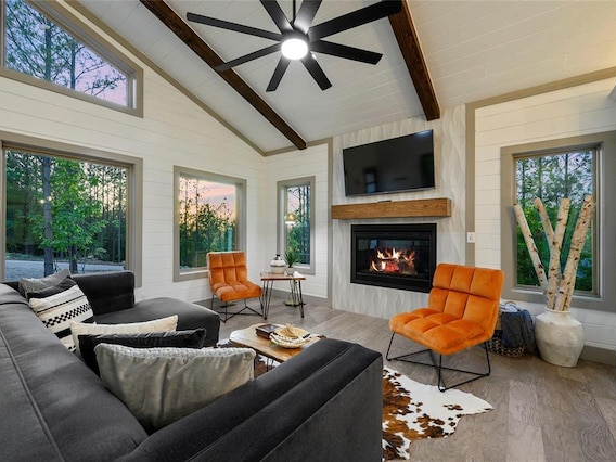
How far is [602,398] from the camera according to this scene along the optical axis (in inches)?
91.8

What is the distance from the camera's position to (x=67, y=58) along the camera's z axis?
11.0 feet

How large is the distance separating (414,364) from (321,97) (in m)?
3.38

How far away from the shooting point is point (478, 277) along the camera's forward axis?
280 centimetres

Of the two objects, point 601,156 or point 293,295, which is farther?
point 293,295

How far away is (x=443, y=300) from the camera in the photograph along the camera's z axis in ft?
9.88

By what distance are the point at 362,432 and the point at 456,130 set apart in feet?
12.0

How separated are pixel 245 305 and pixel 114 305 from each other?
2026 millimetres

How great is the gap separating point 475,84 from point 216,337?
3811mm

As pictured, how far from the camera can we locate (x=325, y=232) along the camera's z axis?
484cm

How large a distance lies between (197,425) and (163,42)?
4435 millimetres

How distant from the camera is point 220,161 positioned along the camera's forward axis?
487 centimetres

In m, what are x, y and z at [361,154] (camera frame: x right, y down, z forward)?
(0.76, -1.10, 4.35)

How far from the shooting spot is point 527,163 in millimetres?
3440

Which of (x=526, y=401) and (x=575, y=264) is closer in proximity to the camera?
(x=526, y=401)

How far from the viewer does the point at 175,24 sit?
331 centimetres

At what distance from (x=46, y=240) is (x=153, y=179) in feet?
4.57

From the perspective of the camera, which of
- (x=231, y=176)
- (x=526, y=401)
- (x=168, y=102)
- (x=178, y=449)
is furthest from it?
(x=231, y=176)

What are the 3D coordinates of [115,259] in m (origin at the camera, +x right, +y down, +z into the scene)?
(-2.51, 0.37, 3.76)

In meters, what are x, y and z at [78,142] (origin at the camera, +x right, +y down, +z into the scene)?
(-2.64, -1.02, 3.30)

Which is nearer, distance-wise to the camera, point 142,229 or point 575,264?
point 575,264

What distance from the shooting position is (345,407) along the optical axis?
97 centimetres

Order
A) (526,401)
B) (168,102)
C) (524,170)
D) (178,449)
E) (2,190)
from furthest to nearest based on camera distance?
(168,102) → (524,170) → (2,190) → (526,401) → (178,449)
